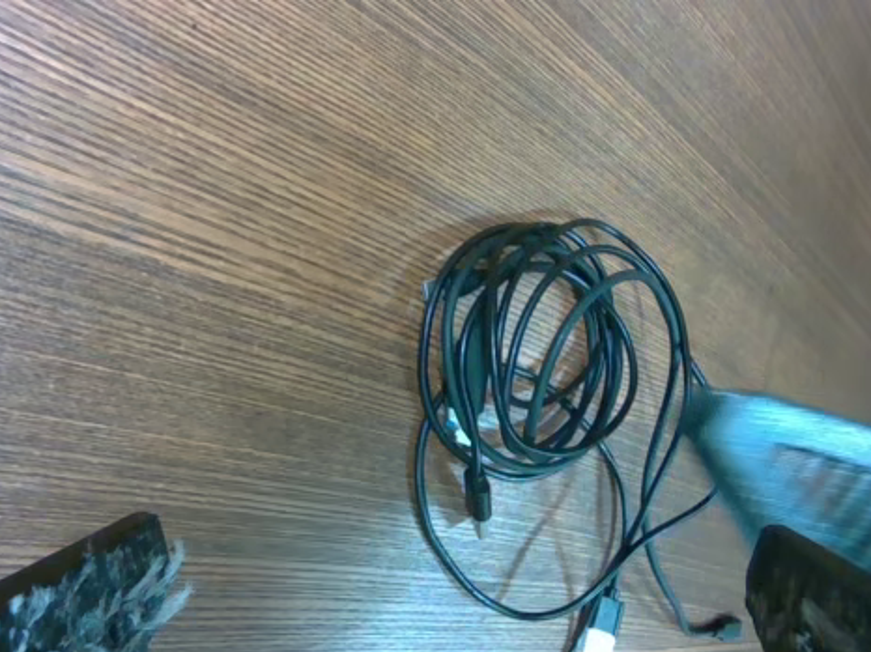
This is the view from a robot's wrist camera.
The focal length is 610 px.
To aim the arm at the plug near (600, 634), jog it 66 millimeters to the right and 187 millimeters down.
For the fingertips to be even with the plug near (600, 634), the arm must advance 130 millimeters.
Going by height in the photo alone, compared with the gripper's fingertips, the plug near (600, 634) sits lower.
